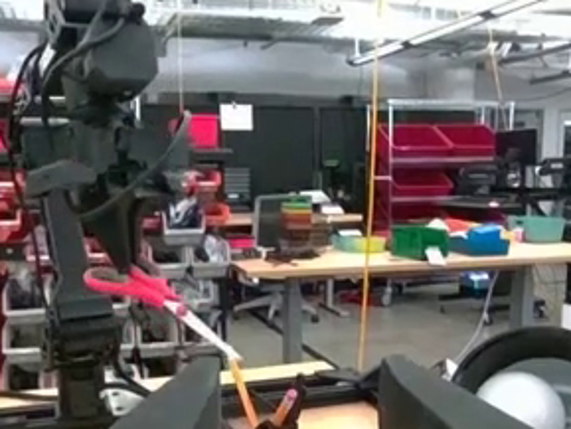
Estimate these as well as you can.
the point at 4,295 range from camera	222 cm
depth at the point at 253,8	511 cm
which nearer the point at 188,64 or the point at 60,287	the point at 60,287
